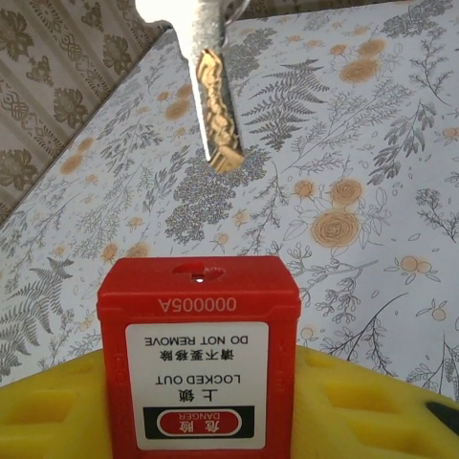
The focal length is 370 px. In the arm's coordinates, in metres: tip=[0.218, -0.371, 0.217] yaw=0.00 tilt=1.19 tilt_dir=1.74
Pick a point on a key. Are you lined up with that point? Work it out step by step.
Key: pixel (209, 91)
Where the gripper would land, going straight down: (198, 366)
Offset right in the image ≈ 0.025 m
Offset up in the image ≈ 0.031 m
Image right, in the arm's axes = (cos(yaw), sin(yaw)) = (cos(0.00), sin(0.00)) = (1.000, 0.000)
Image up, in the arm's axes = (-sin(yaw), cos(yaw)) = (0.000, 1.000)
Move = offset right × image right + offset up × image up = 0.025 × (1.000, 0.000) + 0.031 × (0.000, 1.000) = (0.025, 0.031) m
Target = tip + move = (0.218, -0.371) + (0.025, 0.031) = (0.243, -0.340) m
Length of the move = √(0.025² + 0.031²) = 0.040 m
Lined up (within 0.02 m)? 0.040 ≥ 0.02, so no
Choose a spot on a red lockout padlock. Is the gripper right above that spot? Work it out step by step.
Red lockout padlock: pixel (198, 335)
Where the gripper would land, going straight down: (198, 366)
Offset right in the image ≈ 0.010 m
Offset up in the image ≈ -0.003 m
Image right, in the arm's axes = (cos(yaw), sin(yaw)) = (cos(0.00), sin(0.00)) = (1.000, 0.000)
Image up, in the arm's axes = (-sin(yaw), cos(yaw)) = (0.000, 1.000)
Move = offset right × image right + offset up × image up = 0.010 × (1.000, 0.000) + (-0.003) × (0.000, 1.000) = (0.010, -0.003) m
Target = tip + move = (0.218, -0.371) + (0.010, -0.003) = (0.228, -0.374) m
Length of the move = √(0.010² + (-0.003)²) = 0.010 m
Lined up (within 0.02 m)? 0.010 < 0.02, so yes
